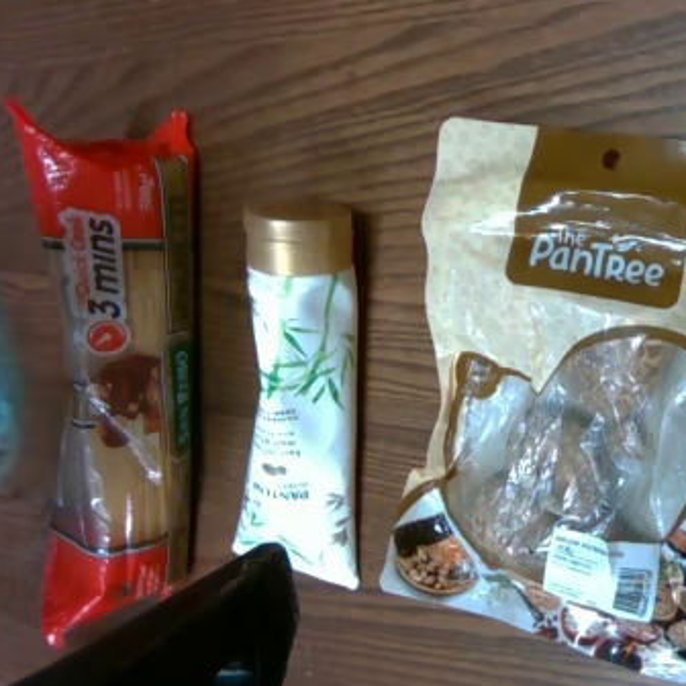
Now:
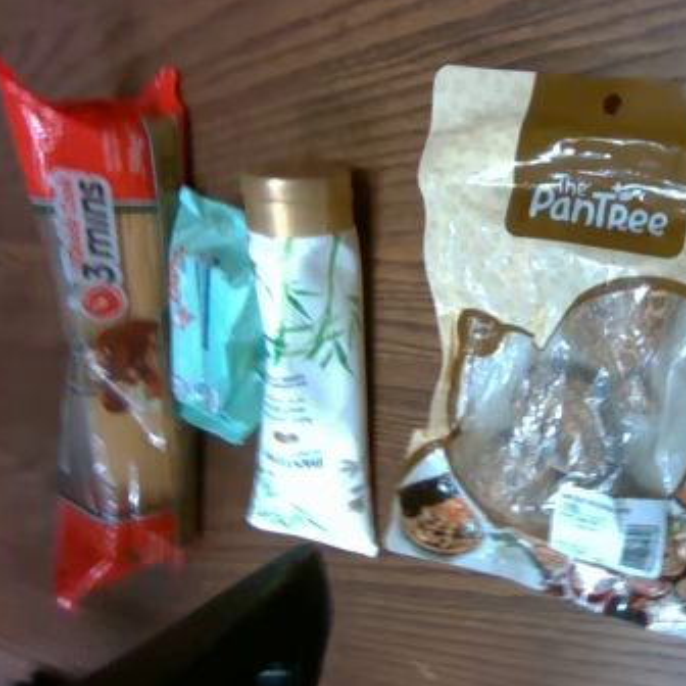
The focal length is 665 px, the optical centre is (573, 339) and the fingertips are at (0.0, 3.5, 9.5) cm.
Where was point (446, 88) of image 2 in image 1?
[450, 139]
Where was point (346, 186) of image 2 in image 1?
[347, 228]
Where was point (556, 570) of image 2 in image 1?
[549, 613]
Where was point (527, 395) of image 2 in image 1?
[523, 438]
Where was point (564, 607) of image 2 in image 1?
[557, 649]
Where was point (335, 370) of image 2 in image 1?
[327, 405]
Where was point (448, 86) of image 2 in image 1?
[452, 138]
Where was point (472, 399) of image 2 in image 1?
[469, 440]
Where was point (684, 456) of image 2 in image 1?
[677, 501]
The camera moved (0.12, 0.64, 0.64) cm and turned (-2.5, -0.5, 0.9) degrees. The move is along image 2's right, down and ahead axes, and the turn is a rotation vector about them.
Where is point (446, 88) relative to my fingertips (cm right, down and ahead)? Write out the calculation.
Match in image 1: (450, 139)
Lens distortion: small
With the camera's turn undone = (450, 139) rotated by (2.5, 0.5, -0.9) degrees = (451, 109)
Shift in y = 109 - 88 = 21 px
Pixels from centre = 109 - 339 = -230 px
Depth = (focal length * move down - pixels from centre * move ahead) / shift = (665 * 0.64 - (-230) * 0.64) / 21 = (425.6 - (-147.2)) / 21 = 572.8 / 21 = 27.3 cm
Right of the camera = (x - centre x) * depth / focal length = (446 - 573) * 27.3 / 665 = -5.2 cm
Down from the camera = (y - centre y) * depth / focal length = (88 - 339) * 27.3 / 665 = -10.3 cm
Offset = (right, down, depth) - fingertips = (-5.2, -10.3, 27.3) - (0.0, 3.5, 9.5) = (-5.2, -13.8, 17.8) cm
Between the fingers? no
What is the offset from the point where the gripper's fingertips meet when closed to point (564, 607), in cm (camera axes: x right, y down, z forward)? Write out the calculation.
Match in image 1: (557, 649)
Lens distortion: small
With the camera's turn undone = (557, 649) rotated by (2.5, 0.5, -0.9) degrees = (568, 614)
Shift in y = 614 - 607 = 7 px, too small to triangulate
Depth by eye ≈ 33.8 cm
Right of the camera = (x - centre x) * depth / focal length = (564 - 573) * 33.8 / 665 = -0.5 cm
Down from the camera = (y - centre y) * depth / focal length = (607 - 339) * 33.8 / 665 = 13.6 cm
Offset = (right, down, depth) - fingertips = (-0.5, 13.6, 33.8) - (0.0, 3.5, 9.5) = (-0.5, 10.1, 24.3) cm
Between the fingers? no
